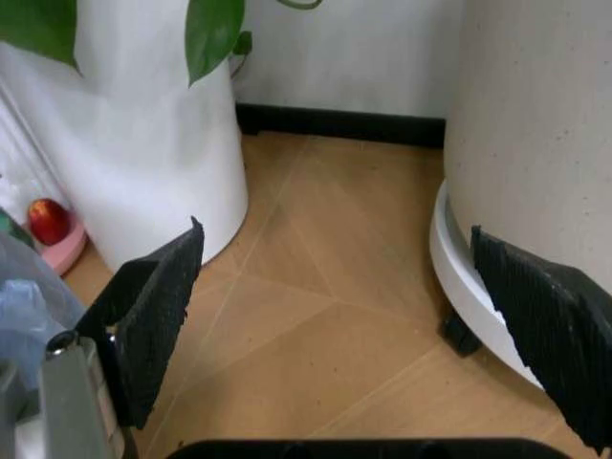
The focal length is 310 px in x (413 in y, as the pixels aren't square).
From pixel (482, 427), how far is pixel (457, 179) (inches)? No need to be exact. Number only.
10
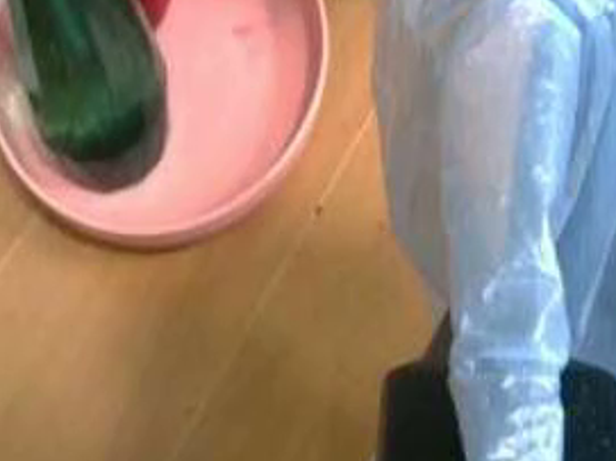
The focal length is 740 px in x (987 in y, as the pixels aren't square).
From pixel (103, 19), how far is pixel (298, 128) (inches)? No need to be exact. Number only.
5
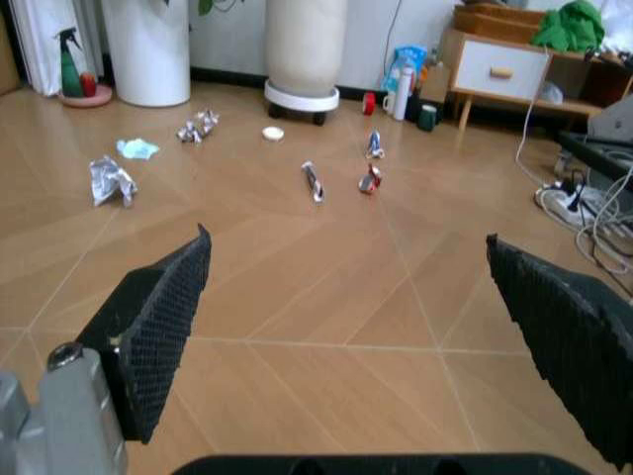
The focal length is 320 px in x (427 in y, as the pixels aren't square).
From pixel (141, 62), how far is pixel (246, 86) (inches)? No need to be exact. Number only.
27
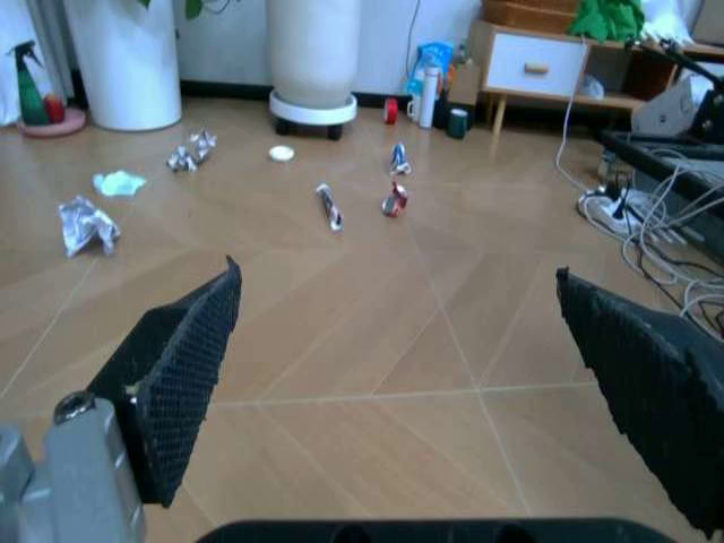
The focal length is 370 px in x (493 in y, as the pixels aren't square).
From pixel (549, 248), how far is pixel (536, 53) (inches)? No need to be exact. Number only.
40
